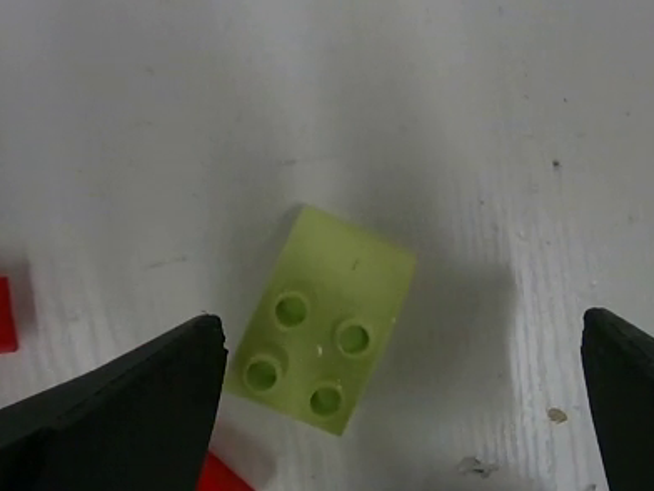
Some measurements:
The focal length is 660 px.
At its longest, the green brick seen at 324,321 measures roughly five centimetres.
The green brick seen at 324,321 sits sixteen centimetres from the camera.
